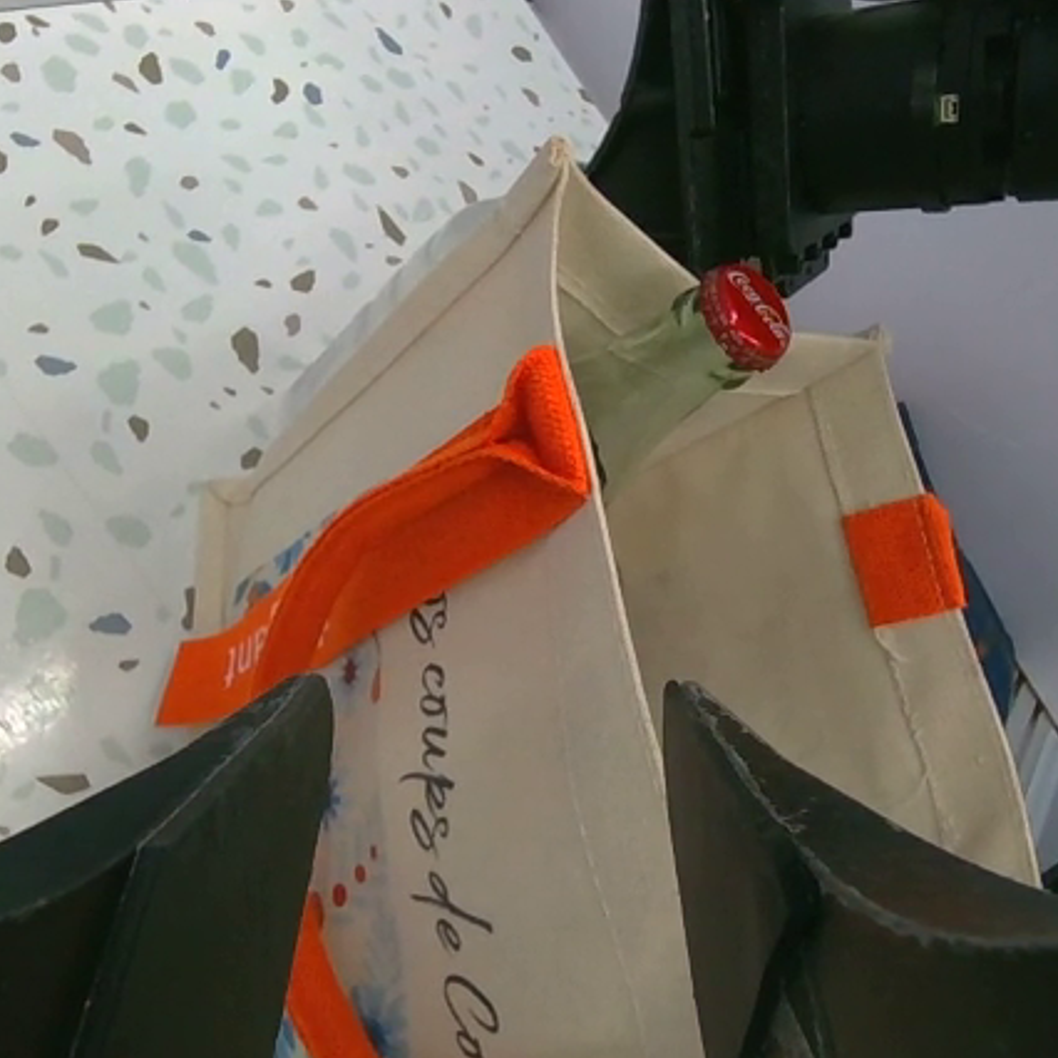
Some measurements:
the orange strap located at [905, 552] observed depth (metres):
0.310
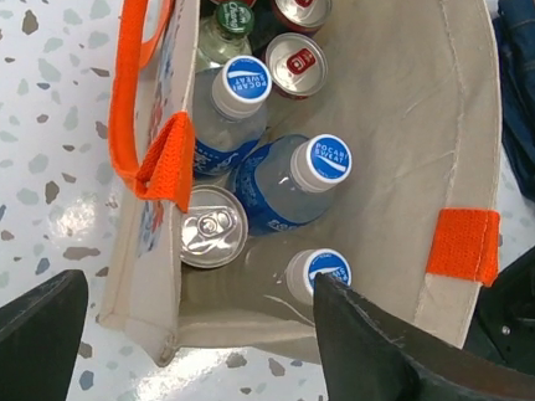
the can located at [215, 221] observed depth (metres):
0.313
